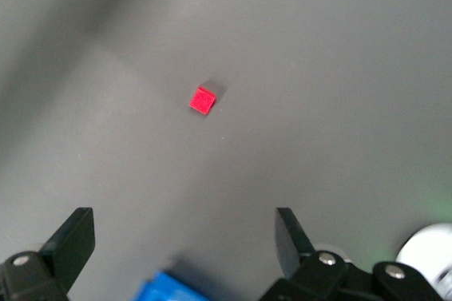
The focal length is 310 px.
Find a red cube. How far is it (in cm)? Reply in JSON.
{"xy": [202, 100], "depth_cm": 57.3}
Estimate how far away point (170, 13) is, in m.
0.559
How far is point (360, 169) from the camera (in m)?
0.599
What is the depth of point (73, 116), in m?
0.609
